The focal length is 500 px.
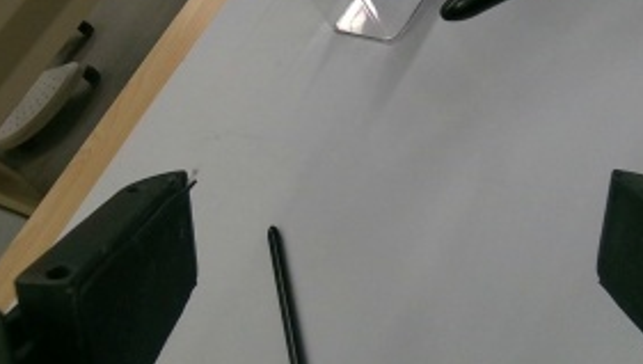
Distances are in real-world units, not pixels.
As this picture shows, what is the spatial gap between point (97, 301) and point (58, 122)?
1967 millimetres

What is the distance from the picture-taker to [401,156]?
0.883 ft

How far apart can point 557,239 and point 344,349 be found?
4.30 inches

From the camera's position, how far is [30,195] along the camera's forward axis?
1.535 metres

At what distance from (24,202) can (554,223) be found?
1484 mm

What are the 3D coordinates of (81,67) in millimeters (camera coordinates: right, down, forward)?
(-831, -398, 1748)

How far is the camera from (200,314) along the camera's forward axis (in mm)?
291

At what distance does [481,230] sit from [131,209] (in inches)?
7.13

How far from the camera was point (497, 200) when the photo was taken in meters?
0.231

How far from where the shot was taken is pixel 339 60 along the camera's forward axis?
329 millimetres

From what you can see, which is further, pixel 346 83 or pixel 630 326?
pixel 346 83

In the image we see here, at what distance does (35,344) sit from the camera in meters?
0.065

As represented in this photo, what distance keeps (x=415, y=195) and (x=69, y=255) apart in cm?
20.3

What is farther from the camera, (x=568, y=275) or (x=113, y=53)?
(x=113, y=53)

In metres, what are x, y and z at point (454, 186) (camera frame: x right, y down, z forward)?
(0.066, 0.002, 0.245)

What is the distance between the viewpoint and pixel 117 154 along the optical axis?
40.8 centimetres

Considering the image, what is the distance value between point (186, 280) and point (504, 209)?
172mm

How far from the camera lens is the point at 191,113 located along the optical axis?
0.384m

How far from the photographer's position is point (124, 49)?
180.7 cm

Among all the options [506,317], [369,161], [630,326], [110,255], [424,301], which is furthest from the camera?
[369,161]

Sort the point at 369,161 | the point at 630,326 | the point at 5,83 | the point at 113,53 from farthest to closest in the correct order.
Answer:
1. the point at 113,53
2. the point at 5,83
3. the point at 369,161
4. the point at 630,326

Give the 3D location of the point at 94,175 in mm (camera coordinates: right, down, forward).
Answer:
(-200, -6, 449)

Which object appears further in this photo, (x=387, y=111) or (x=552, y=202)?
(x=387, y=111)
